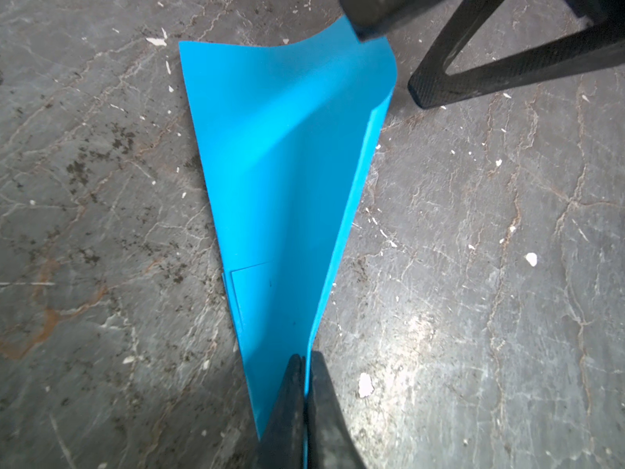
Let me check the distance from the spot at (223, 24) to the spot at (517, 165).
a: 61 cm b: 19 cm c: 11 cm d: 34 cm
b: 19 cm
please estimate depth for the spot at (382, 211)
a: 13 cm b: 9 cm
a: 13 cm
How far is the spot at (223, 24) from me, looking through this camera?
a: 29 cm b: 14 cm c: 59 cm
b: 14 cm
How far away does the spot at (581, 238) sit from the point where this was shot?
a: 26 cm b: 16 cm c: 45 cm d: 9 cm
b: 16 cm
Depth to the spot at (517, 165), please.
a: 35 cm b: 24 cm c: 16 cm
c: 16 cm
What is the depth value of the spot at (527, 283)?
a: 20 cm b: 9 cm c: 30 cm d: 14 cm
d: 14 cm
